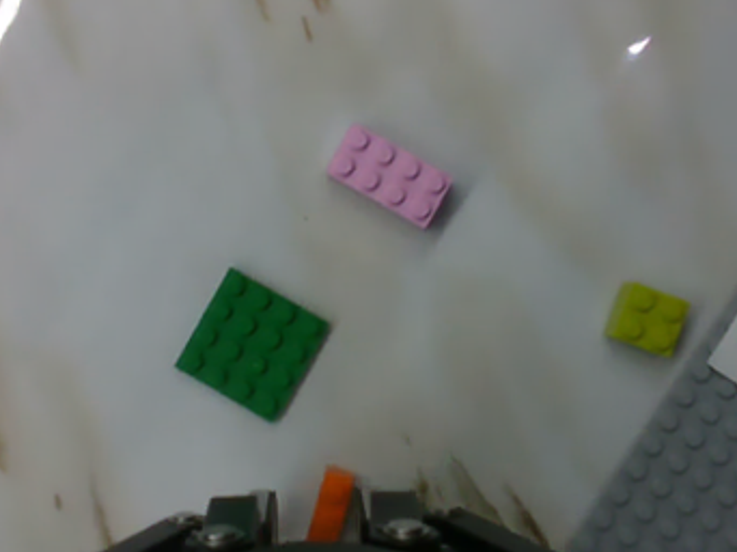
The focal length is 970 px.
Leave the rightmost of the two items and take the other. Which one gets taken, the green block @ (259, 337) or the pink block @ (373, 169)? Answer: The green block
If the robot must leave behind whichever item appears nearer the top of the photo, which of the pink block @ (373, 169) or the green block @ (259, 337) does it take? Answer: The green block
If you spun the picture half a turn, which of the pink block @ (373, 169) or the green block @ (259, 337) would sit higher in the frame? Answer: The green block
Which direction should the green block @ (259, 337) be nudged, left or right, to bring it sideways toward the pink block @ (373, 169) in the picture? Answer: Right
